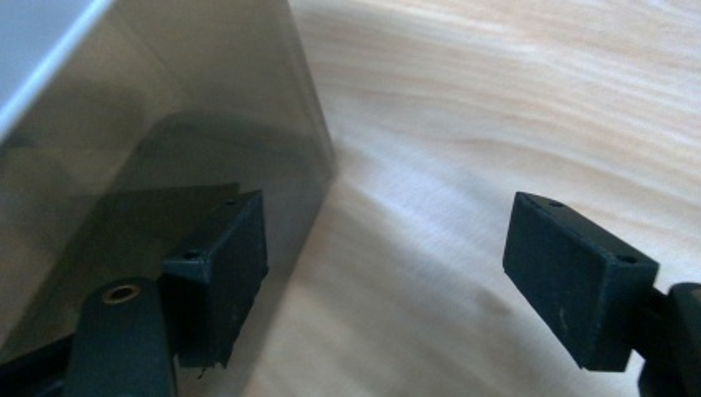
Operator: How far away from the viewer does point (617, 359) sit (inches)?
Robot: 2.8
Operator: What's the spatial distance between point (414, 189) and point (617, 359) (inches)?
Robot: 3.8
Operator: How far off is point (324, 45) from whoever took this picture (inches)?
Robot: 8.1
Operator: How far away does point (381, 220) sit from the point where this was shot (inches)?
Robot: 6.1
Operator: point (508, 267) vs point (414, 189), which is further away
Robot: point (414, 189)
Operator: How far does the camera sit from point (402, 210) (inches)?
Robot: 6.1
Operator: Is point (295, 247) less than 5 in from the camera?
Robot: nope
